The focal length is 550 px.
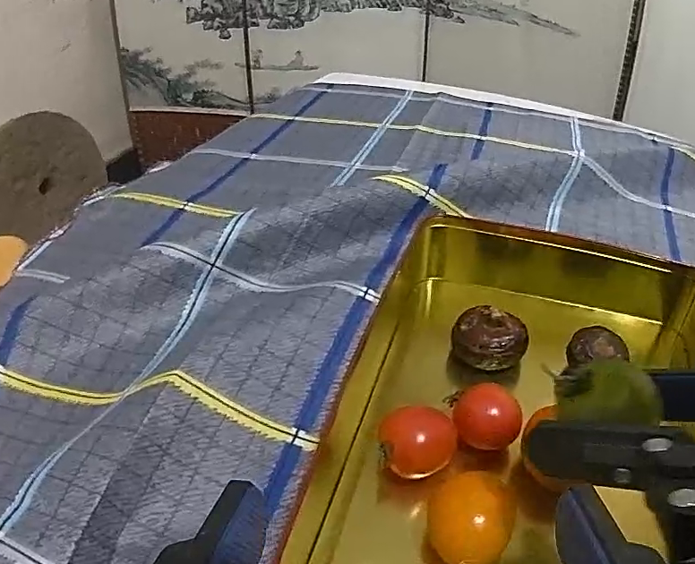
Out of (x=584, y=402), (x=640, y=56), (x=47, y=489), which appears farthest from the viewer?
(x=640, y=56)

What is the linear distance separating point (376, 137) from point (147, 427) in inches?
15.87

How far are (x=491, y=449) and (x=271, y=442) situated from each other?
3.98 inches

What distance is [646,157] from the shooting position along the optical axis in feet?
1.539

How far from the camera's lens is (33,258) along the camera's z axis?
39.9 cm

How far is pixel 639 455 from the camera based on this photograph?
12.7 cm

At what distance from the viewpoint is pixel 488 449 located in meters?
0.231

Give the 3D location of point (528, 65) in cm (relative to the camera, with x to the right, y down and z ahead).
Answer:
(35.3, -44.7, 101.4)

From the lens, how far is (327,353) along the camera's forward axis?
0.289m

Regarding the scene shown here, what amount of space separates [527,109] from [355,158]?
267 millimetres

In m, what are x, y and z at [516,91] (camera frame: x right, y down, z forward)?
(0.340, -0.404, 1.064)

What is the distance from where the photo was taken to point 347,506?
0.722 ft

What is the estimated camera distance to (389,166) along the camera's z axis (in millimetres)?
487

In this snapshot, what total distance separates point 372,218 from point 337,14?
1.064m

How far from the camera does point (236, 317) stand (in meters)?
0.300

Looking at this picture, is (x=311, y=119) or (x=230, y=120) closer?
(x=311, y=119)

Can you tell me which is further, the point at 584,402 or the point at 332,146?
the point at 332,146

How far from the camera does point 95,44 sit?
1.515 m

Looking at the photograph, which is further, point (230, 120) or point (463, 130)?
point (230, 120)

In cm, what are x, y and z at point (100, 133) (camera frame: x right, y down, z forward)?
(-81.6, -50.0, 164.5)

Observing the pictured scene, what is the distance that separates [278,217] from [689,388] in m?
0.262

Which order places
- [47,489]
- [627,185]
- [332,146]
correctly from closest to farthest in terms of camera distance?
[47,489] → [627,185] → [332,146]

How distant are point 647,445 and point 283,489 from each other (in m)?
0.158
